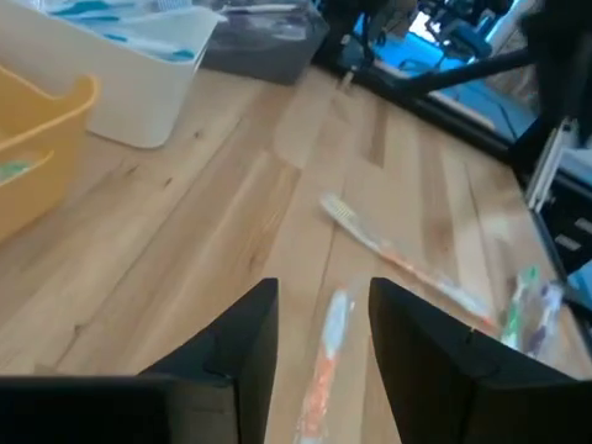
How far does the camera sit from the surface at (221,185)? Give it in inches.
13.0 in.
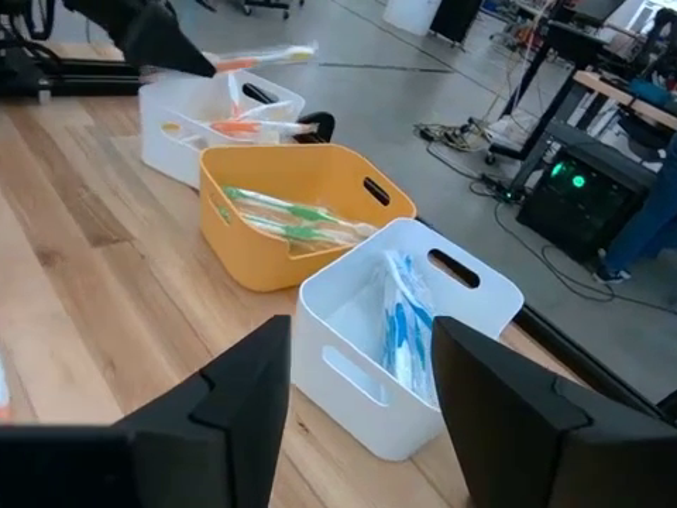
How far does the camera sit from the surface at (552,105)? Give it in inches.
126.0 in.
